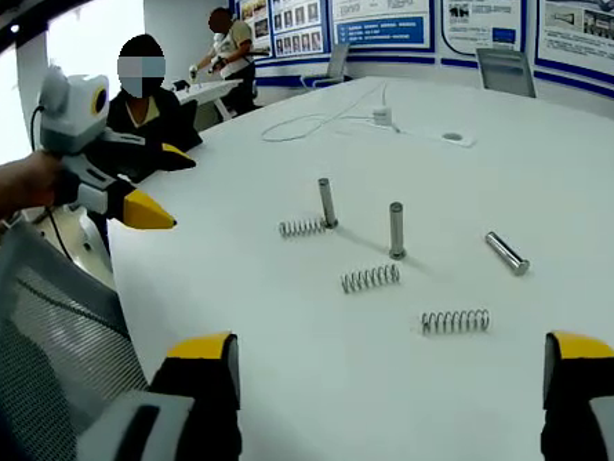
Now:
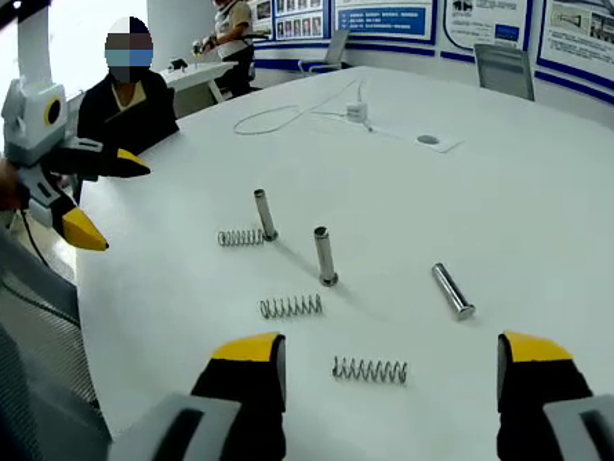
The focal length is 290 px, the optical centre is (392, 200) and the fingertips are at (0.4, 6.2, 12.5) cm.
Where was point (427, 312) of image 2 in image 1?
[487, 272]
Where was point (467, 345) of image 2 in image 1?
[528, 295]
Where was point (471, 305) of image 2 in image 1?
[526, 261]
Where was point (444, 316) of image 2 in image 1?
[504, 273]
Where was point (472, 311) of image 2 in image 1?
[527, 266]
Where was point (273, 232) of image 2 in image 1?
[334, 220]
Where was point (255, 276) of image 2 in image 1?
[326, 258]
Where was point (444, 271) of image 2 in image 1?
[496, 237]
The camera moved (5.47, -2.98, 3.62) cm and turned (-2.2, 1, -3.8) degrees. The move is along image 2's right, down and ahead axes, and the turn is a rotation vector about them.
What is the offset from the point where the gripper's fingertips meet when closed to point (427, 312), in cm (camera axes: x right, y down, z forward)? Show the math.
In image 1: (487, 272)
Lens distortion: too large to triangulate
Depth ≈ 22.8 cm
Right of the camera ≈ 2.8 cm
Down from the camera ≈ 9.3 cm
Offset = (right, down, depth) − fingertips = (2.8, 9.3, 22.8) − (0.4, 6.2, 12.5) = (2.4, 3.1, 10.3) cm
Would the fingertips close on that exact spot? no
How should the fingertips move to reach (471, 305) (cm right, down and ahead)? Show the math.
In image 1: (526, 261)
Lens distortion: large, but it mostly cancels out here
With the camera's turn undone = (526, 261) rotated by (2.2, -1, 3.8) degrees = (515, 257)
Shift in y = 257 − 305 = -48 px
Pixels from centre = 257 − 200 = 57 px
Depth = (focal length × move down − pixels from centre × move ahead) ÷ shift = (290 × (-2.98) − 57 × 3.62) ÷ (-48) = (-864.2 − 206.34) ÷ (-48) = -1070.54 ÷ (-48) = 22.3 cm
Right of the camera ≈ 6.5 cm
Down from the camera ≈ 8.7 cm
Offset = (right, down, depth) − fingertips = (6.5, 8.7, 22.3) − (0.4, 6.2, 12.5) = (6.1, 2.5, 9.8) cm
Would the fingertips close on that exact spot? no
